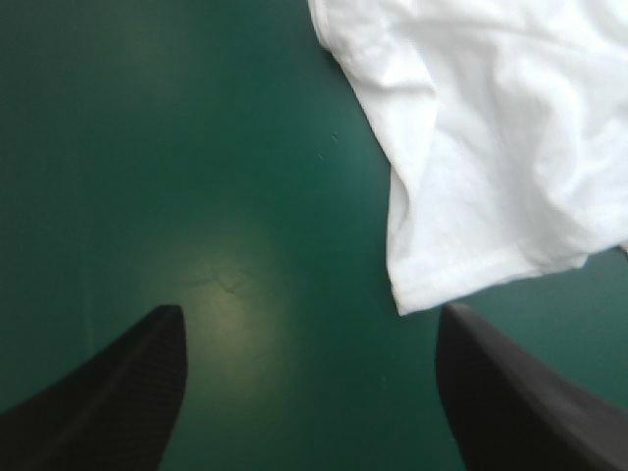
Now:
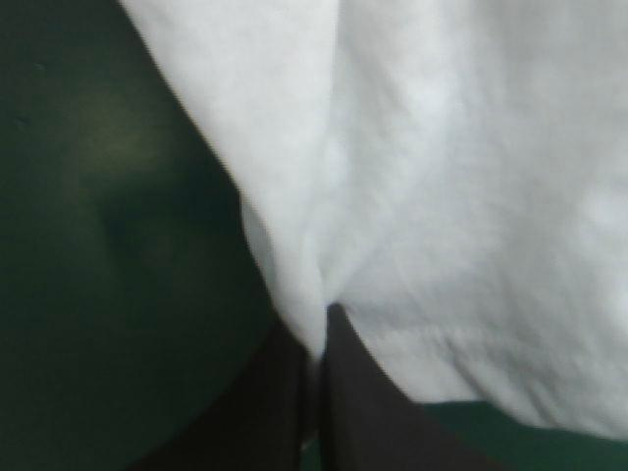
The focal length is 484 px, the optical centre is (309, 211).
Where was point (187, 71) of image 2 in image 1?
[384, 138]
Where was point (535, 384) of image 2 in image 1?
[531, 280]
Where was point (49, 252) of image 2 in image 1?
[317, 210]
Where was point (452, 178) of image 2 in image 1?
[484, 184]
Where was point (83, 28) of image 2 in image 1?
[349, 126]
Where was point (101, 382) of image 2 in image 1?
[325, 275]
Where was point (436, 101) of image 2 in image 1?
[475, 153]
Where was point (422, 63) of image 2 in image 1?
[469, 139]
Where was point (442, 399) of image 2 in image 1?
[486, 289]
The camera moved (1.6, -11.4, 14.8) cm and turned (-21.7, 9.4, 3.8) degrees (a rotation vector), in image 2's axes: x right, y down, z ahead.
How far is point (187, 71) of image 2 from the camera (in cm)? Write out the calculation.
Same point in image 1: (384, 138)
Lens distortion: small
With the camera's turn undone = (384, 138) rotated by (21.7, -9.4, -3.8) degrees = (296, -73)
Disparity in y = -73 - 71 = -144 px
Pixels from centre = -73 - 211 = -284 px
Depth = (focal length * move down - pixels from centre * move ahead) / disparity = (484 * (-11.4) - (-284) * 14.8) / (-144) = (-5517.6 - (-4203.2)) / (-144) = -1314.4 / (-144) = 9.1 cm
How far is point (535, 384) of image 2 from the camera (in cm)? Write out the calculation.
Same point in image 1: (531, 280)
Lens distortion: small
With the camera's turn undone = (531, 280) rotated by (21.7, -9.4, -3.8) degrees = (442, 83)
Disparity in y = 83 - 384 = -301 px
Pixels from centre = 83 - 211 = -128 px
Depth = (focal length * move down - pixels from centre * move ahead) / disparity = (484 * (-11.4) - (-128) * 14.8) / (-301) = (-5517.6 - (-1894.4)) / (-301) = -3623.2 / (-301) = 12.0 cm
